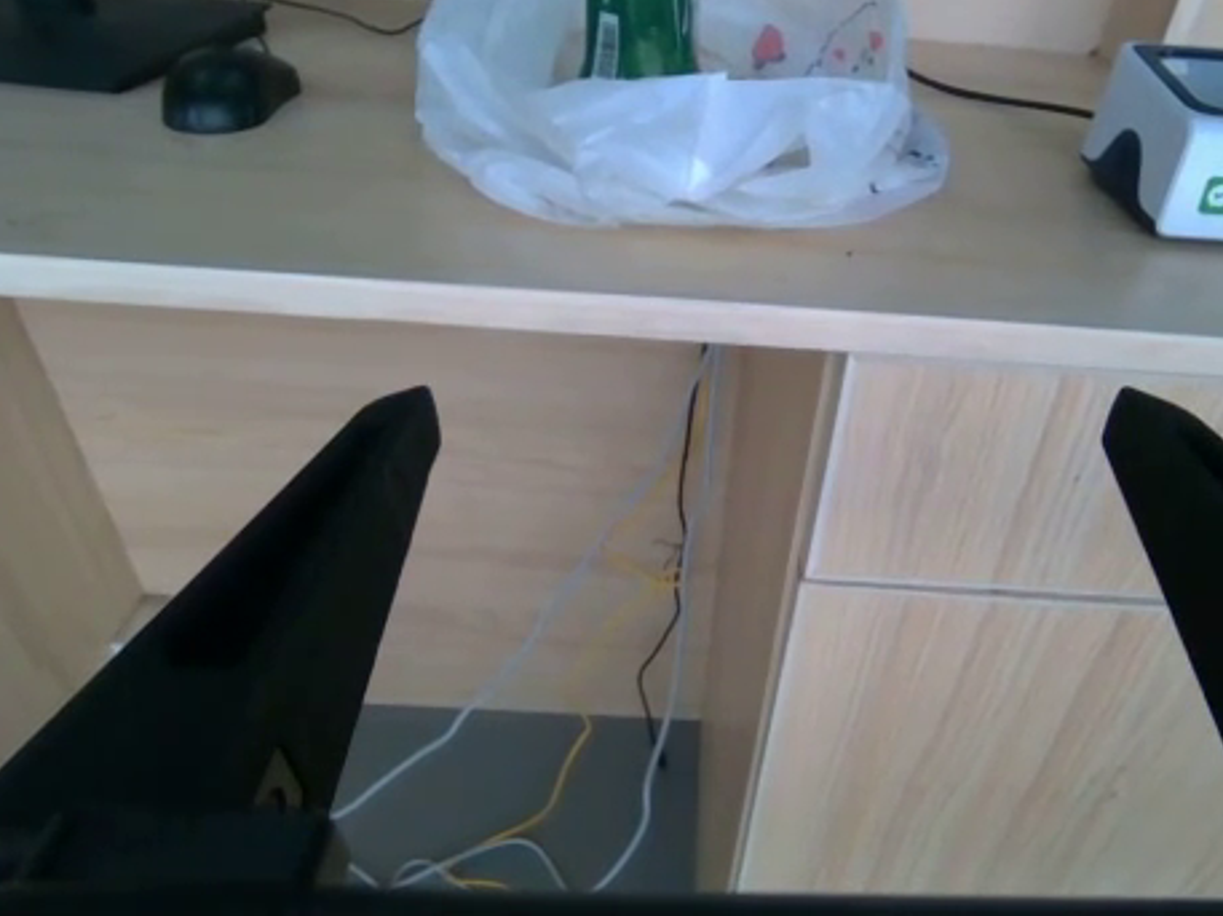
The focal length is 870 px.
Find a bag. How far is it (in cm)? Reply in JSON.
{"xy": [777, 140], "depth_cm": 30.8}
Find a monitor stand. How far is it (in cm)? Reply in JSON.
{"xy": [22, 28], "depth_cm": 51.6}
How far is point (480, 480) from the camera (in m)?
0.951
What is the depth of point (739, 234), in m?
0.372
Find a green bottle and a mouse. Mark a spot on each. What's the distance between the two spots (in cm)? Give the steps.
Green bottle: at (640, 44), depth ≈ 42.9 cm
Mouse: at (228, 84), depth ≈ 42.9 cm
Gap in the image plane ≈ 20.6 cm
Depth gap = 42.9 - 42.9 = 0.0 cm
Straight-line distance = sqrt(gap in the image plane^2 + depth gap^2) = sqrt(20.6^2 + 0.0^2) = 20.6 cm
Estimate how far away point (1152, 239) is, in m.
0.401
